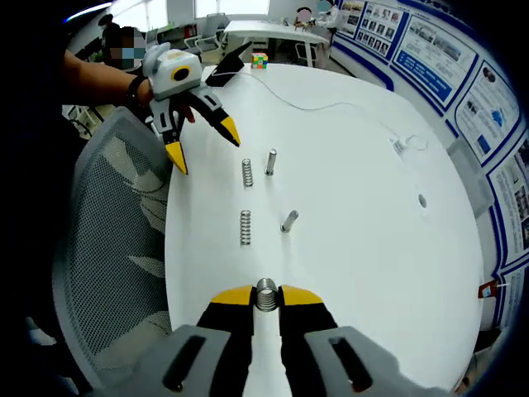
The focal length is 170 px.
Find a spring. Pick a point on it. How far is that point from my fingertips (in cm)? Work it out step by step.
Where the fingertips would meet: at (272, 283), depth ≈ 12.5 cm
Spring: at (245, 214), depth ≈ 27.2 cm
Forward = object depth - fingertip depth = 27.2 - 12.5 = 14.7 cm
Right of the fingertips ≈ -3.9 cm
Down from the fingertips ≈ -4.5 cm
Distance = √(forward² + right² + down²) = √(14.7² + (-3.9)² + (-4.5)²) = 15.9 cm
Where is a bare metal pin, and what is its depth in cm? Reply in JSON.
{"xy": [287, 225], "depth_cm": 24.7}
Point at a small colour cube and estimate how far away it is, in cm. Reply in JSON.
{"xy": [259, 58], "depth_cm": 49.0}
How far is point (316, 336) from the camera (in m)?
0.050
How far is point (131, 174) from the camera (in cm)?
23.8
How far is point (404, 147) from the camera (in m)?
0.364
